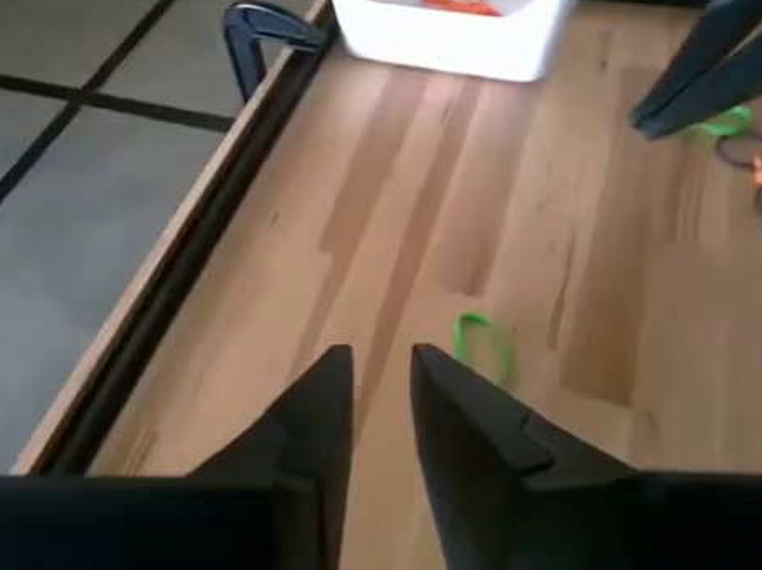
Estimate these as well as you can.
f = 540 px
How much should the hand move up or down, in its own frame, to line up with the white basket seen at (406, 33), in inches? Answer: up 3.7
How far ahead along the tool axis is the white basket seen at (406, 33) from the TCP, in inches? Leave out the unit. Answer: 14.5
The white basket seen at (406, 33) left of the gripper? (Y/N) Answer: N
